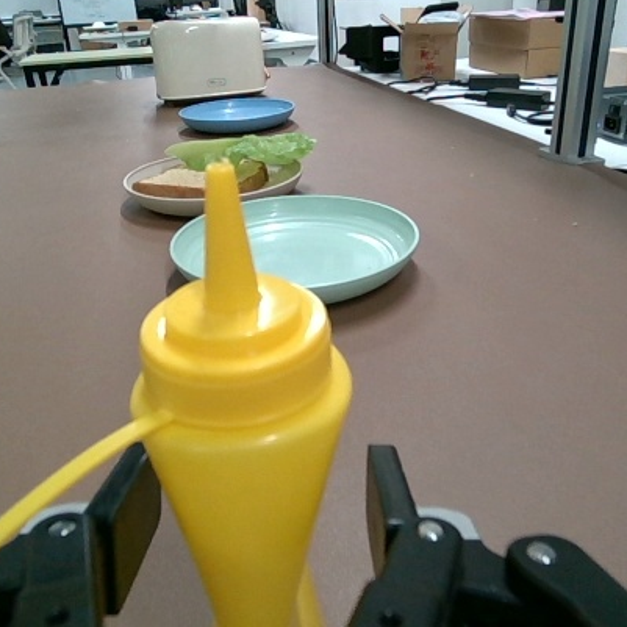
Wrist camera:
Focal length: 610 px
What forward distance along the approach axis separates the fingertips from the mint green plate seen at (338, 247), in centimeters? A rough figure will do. 35
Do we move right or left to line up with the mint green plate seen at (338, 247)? right
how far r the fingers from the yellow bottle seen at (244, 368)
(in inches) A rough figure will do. 3
